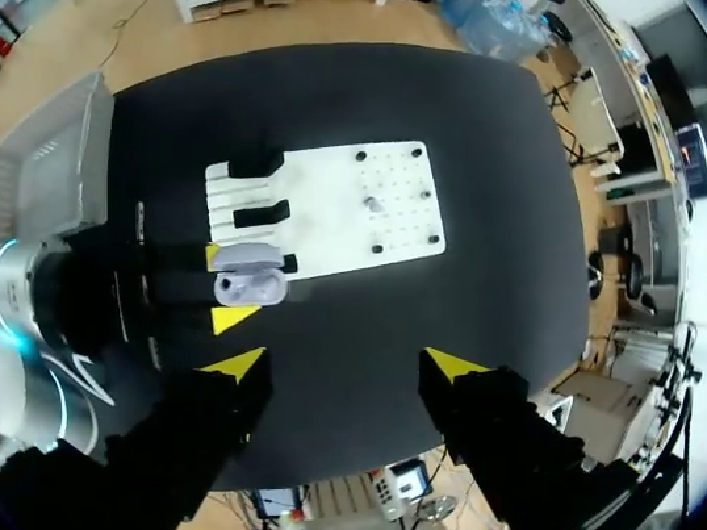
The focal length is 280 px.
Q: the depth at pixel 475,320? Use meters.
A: Approx. 0.384 meters.
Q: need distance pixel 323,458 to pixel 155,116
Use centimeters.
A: Approx. 55.8 centimeters.
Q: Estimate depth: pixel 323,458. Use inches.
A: Approx. 13.5 inches.
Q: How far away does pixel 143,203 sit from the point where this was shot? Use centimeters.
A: Approx. 28.5 centimeters.
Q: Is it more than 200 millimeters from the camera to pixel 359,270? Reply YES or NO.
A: YES.
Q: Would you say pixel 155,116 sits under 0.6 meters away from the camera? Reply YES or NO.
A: YES.
